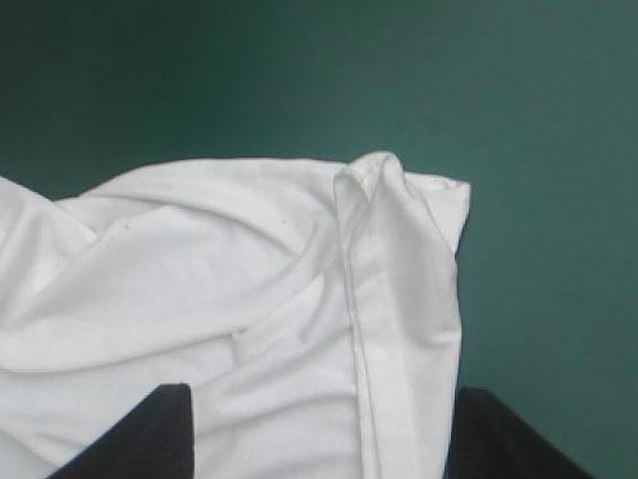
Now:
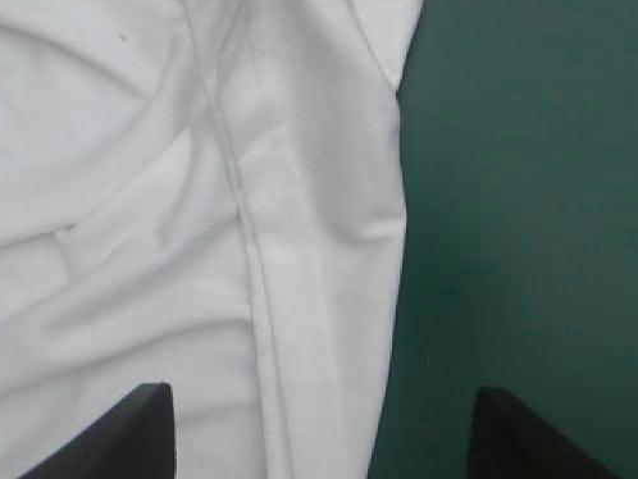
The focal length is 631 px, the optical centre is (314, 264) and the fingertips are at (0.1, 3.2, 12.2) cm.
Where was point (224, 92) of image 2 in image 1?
[352, 251]
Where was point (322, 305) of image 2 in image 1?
[404, 386]
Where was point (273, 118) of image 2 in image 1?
[378, 267]
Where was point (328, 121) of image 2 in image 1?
[412, 270]
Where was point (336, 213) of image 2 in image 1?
[415, 326]
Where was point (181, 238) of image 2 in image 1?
[314, 339]
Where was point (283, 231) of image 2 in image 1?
[380, 337]
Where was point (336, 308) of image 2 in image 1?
[414, 388]
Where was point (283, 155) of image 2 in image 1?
[383, 289]
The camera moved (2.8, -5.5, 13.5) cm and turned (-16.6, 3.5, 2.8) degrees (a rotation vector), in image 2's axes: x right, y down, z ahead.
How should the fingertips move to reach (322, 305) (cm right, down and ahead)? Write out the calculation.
Same point in image 1: (404, 386)
Lens distortion: small
With the camera's turn undone = (404, 386) rotated by (16.6, -3.5, -2.8) degrees = (365, 198)
Parallax in y = 198 − 305 = -107 px
Pixels from centre = 198 − 264 = -66 px
Depth = (focal length × move down − pixels from centre × move ahead) / parallax = (631 × (-5.5) − (-66) × 13.5) / (-107) = (-3470.5 − (-891)) / (-107) = -2579.5 / (-107) = 24.1 cm
Right of the camera = (x − centre x) × depth / focal length = (322 − 314) × 24.1 / 631 = 0.3 cm
Down from the camera = (y − centre y) × depth / focal length = (305 − 264) × 24.1 / 631 = 1.6 cm
From the fingertips = (right, down, depth) − fingertips = (0.3, 1.6, 24.1) − (0.1, 3.2, 12.2) = (0.2, -1.6, 11.9) cm
Between the fingers? no
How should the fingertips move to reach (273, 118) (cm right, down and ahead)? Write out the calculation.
Same point in image 1: (378, 267)
Lens distortion: small
With the camera's turn undone = (378, 267) rotated by (16.6, -3.5, -2.8) degrees = (336, 77)
Parallax in x = 336 − 273 = 63 px
Pixels from centre = 336 − 314 = 22 px
Depth = (focal length × move right − pixels from centre × move ahead) / parallax = (631 × 2.8 − 22 × 13.5) / 63 = (1766.8 − 297) / 63 = 1469.8 / 63 = 23.3 cm
Right of the camera = (x − centre x) × depth / focal length = (273 − 314) × 23.3 / 631 = -1.5 cm
Down from the camera = (y − centre y) × depth / focal length = (118 − 264) × 23.3 / 631 = -5.4 cm
From the fingertips = (right, down, depth) − fingertips = (-1.5, -5.4, 23.3) − (0.1, 3.2, 12.2) = (-1.6, -8.6, 11.1) cm
Between the fingers? no
